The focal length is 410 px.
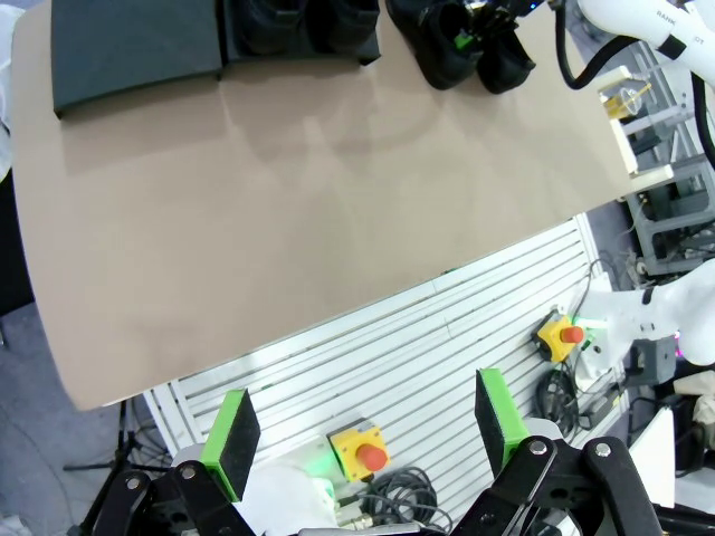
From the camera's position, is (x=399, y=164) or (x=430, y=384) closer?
(x=399, y=164)

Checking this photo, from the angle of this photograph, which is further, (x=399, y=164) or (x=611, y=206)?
(x=611, y=206)

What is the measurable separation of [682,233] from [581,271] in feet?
6.876

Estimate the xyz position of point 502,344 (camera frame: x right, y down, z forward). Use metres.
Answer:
(0.289, 0.143, 0.797)

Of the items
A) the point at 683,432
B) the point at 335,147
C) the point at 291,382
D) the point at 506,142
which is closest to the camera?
the point at 335,147

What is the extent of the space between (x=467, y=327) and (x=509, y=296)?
0.131 m

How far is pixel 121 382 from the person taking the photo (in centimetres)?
40.4

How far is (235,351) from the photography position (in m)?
0.463

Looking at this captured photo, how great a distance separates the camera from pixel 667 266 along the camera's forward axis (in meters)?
2.133

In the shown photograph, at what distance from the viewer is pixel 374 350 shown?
0.687 m

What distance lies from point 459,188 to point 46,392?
1.408 metres

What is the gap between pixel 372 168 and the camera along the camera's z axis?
0.560 m

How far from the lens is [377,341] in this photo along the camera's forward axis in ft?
2.263

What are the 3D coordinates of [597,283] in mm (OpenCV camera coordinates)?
(607, 19, 927)

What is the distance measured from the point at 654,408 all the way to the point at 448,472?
2607mm

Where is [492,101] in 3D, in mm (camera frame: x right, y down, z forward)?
(239, -321, 673)

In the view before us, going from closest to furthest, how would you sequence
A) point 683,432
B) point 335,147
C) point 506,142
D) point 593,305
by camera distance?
point 335,147 → point 506,142 → point 593,305 → point 683,432

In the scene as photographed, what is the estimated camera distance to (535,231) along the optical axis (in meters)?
0.680

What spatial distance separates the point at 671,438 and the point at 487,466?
73.7 cm

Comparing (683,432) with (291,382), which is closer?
(291,382)

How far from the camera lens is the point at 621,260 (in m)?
2.206

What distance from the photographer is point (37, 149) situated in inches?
14.82

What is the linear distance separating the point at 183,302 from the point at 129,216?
0.409 feet
